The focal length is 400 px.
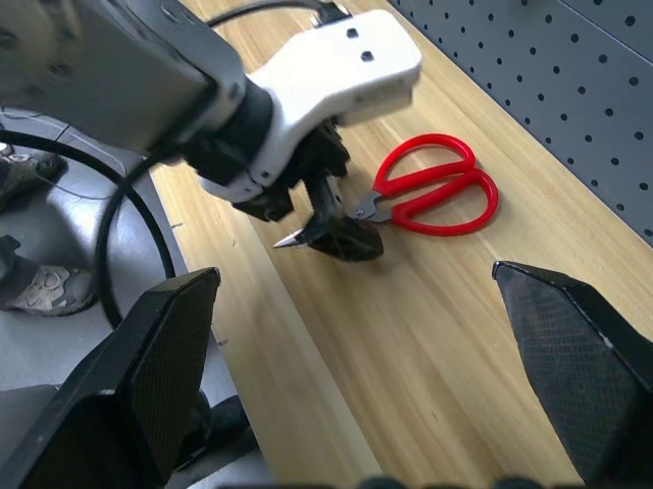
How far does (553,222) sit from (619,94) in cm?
8.8

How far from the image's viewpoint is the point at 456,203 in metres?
0.292

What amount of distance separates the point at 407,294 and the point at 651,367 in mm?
202

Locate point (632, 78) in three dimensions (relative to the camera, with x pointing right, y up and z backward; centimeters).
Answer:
(18.3, 9.8, -23.3)

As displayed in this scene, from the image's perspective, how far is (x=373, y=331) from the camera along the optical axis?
25.2 cm

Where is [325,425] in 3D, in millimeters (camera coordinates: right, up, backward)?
(3, -104, -231)

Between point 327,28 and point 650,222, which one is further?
point 650,222

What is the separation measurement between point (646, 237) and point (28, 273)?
109.1 centimetres

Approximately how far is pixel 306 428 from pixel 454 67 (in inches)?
12.60

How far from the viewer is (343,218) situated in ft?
0.720

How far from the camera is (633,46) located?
0.224 meters

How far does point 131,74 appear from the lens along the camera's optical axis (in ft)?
0.447

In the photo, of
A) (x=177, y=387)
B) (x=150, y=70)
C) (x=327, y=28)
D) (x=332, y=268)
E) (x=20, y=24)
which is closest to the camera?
(x=177, y=387)

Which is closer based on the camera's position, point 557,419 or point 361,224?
point 557,419

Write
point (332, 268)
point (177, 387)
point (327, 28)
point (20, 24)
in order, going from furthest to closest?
point (332, 268) > point (327, 28) > point (20, 24) > point (177, 387)

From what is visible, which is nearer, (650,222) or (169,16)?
(169,16)

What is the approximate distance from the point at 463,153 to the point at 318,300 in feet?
0.518

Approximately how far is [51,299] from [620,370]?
1.094 meters

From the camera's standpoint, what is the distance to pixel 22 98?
0.126 meters

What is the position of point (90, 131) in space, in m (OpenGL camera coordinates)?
(-0.086, 0.042, -0.148)

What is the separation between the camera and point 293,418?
0.766 ft

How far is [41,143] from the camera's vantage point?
0.590ft

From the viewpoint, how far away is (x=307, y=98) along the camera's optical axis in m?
0.175
